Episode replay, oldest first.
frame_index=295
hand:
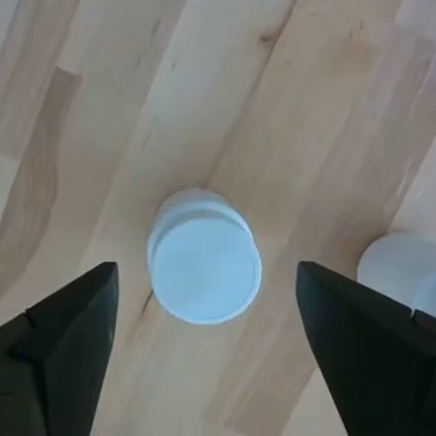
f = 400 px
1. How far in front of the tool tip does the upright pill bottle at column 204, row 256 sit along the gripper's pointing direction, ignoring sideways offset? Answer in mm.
15
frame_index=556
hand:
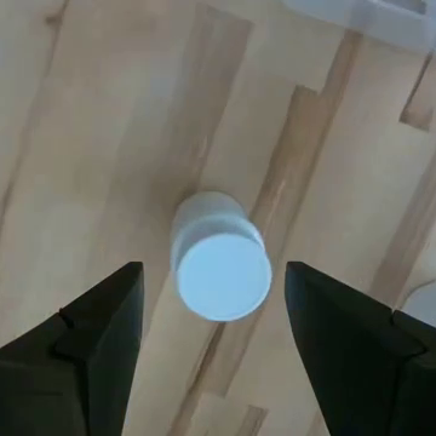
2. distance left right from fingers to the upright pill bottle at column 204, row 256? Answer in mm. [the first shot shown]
3 left
